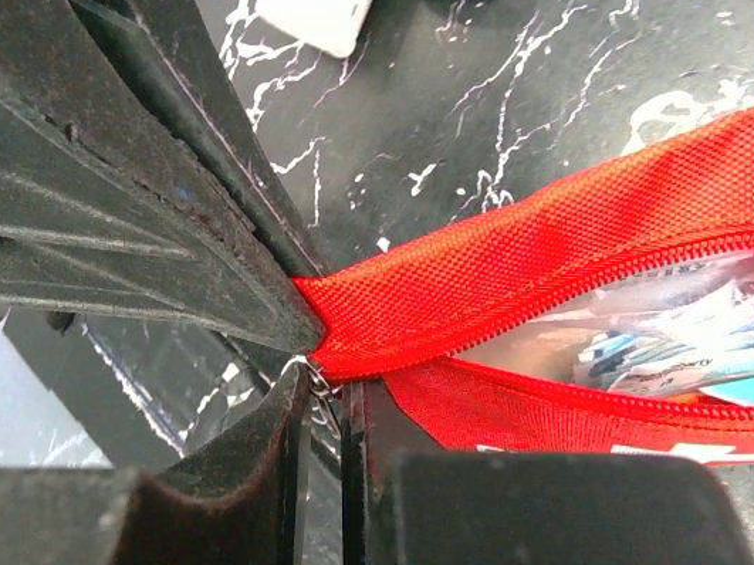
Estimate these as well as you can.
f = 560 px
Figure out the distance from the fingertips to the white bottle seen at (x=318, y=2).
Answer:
roughly 160 mm
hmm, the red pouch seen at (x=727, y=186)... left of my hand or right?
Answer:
For the red pouch seen at (x=727, y=186), it's right.
